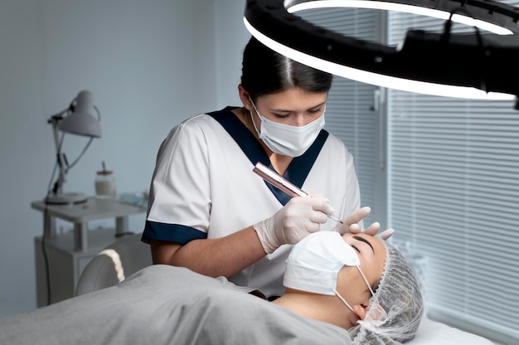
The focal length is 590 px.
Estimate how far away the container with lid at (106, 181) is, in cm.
304.3
